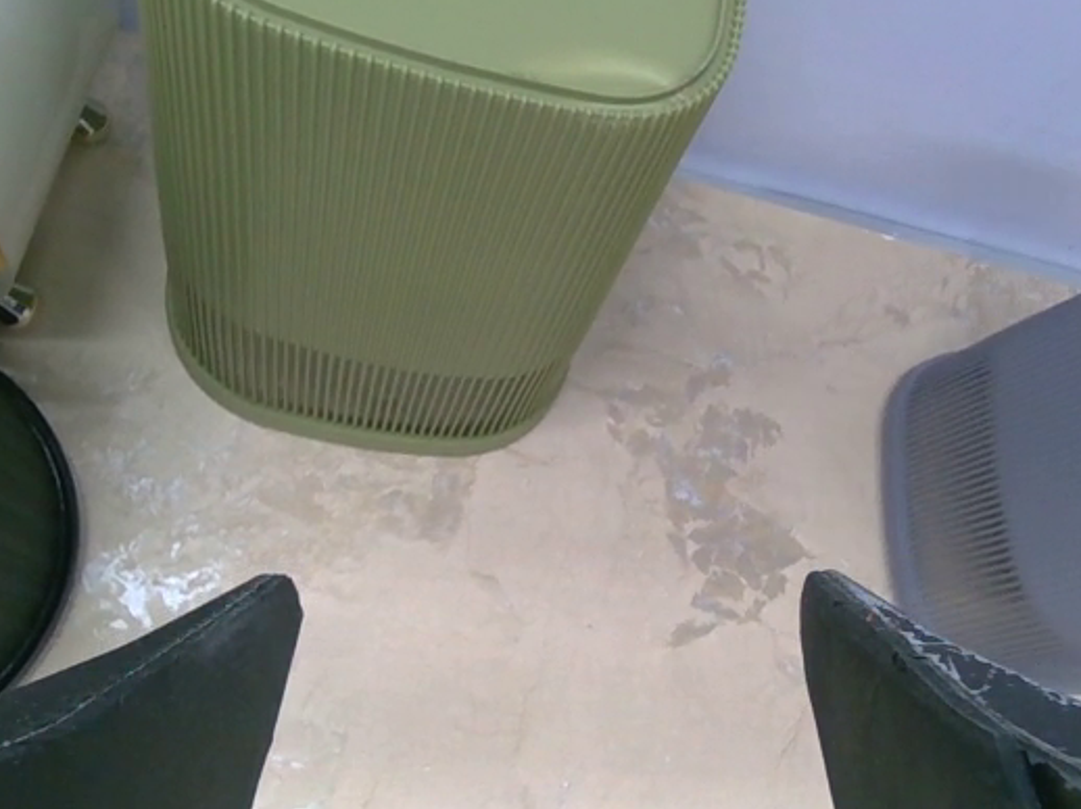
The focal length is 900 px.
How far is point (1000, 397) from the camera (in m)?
0.531
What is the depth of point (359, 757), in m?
0.484
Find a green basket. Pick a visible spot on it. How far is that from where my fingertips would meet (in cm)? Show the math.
Where the fingertips would meet: pixel (552, 588), depth ≈ 14.8 cm
Green basket: pixel (433, 94), depth ≈ 27.3 cm
Ahead = object depth − fingertip depth = 27.3 − 14.8 = 12.5 cm
Right of the fingertips ≈ -4.2 cm
Down from the fingertips ≈ -13.0 cm
Straight-line distance = √(ahead² + right² + down²) = √(12.5² + (-4.2)² + (-13.0)²) = 18.5 cm
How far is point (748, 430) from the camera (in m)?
0.619
